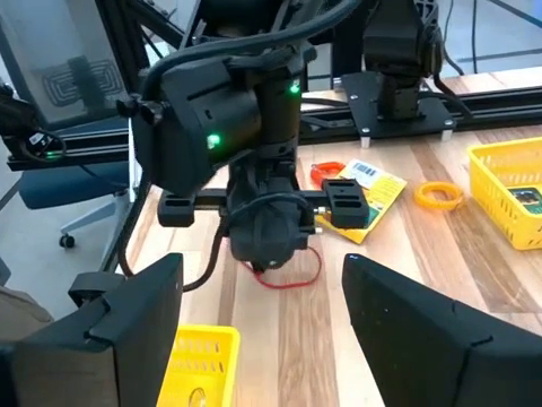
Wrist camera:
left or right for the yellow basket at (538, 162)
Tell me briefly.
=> The lateral correction needed for the yellow basket at (538, 162) is to the right.
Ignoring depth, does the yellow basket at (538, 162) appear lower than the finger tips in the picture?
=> No.
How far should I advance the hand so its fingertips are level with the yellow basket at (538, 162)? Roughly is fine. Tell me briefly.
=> The approach-axis offset between the TCP and the yellow basket at (538, 162) is 11in.
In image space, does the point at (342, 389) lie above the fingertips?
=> No.
